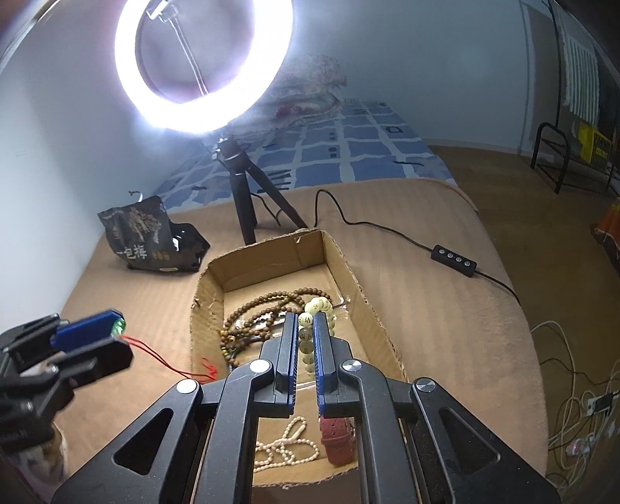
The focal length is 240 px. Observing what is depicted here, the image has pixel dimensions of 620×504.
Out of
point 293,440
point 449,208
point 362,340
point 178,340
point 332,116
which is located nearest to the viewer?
point 293,440

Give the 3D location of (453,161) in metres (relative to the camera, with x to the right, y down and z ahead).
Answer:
(0.882, -0.569, 1.134)

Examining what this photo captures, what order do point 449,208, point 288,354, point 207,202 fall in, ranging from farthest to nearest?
1. point 207,202
2. point 449,208
3. point 288,354

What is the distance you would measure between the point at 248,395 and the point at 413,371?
0.21 m

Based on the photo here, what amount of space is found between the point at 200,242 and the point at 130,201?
22.27 inches

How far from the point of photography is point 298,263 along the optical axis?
0.33 meters

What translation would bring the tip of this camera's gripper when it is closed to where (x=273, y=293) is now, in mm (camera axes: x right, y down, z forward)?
(-41, 9, 168)

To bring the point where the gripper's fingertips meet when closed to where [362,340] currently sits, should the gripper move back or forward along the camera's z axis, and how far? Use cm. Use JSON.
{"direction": "forward", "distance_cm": 10.9}

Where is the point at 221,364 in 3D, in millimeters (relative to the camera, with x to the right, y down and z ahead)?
(-94, 119, 237)

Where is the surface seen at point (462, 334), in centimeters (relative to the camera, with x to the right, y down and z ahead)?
(18.1, 8.8, 22.1)

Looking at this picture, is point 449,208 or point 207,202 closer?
point 449,208

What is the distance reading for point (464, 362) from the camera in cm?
19.8

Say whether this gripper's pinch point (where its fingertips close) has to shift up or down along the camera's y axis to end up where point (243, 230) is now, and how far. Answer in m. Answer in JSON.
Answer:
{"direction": "up", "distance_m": 0.074}

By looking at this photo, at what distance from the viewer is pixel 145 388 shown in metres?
0.24

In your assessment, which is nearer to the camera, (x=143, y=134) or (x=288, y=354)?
(x=288, y=354)

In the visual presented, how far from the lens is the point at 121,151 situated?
1.976 ft

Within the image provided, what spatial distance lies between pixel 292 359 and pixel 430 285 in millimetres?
253

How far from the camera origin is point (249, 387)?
6.8 cm

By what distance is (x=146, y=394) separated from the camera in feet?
0.76

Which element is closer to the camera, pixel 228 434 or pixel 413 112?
pixel 228 434

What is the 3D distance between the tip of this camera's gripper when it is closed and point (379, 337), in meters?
0.10

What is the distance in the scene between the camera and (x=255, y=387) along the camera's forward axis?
7.2 cm

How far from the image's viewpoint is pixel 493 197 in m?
0.86

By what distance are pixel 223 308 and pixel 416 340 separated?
245 mm

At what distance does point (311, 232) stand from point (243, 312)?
0.443 ft

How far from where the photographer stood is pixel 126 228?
0.36 metres

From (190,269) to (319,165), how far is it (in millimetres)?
415
